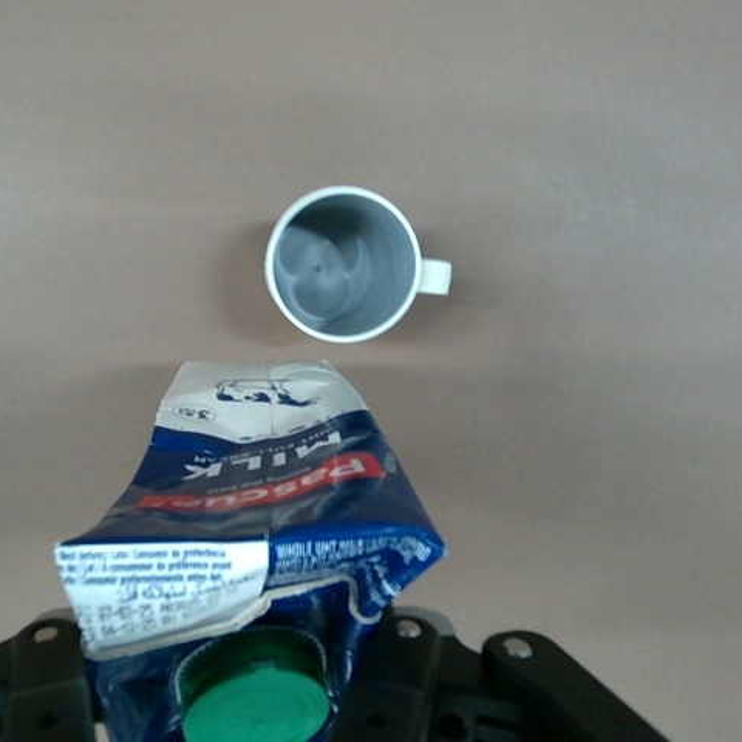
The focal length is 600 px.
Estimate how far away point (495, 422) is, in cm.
43.7
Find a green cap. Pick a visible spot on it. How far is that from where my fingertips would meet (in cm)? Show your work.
Where the fingertips would meet: pixel (259, 604), depth ≈ 16.4 cm
Green cap: pixel (252, 687), depth ≈ 10.8 cm
Ahead = object depth - fingertip depth = 10.8 - 16.4 = -5.6 cm
Right of the fingertips ≈ 0.2 cm
Down from the fingertips ≈ -0.6 cm
Total distance = √(ahead² + right² + down²) = √((-5.6)² + 0.2² + (-0.6)²) = 5.6 cm
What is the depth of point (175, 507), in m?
0.119
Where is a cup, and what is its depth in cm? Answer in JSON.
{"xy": [348, 269], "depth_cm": 41.2}
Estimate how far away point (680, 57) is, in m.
0.412
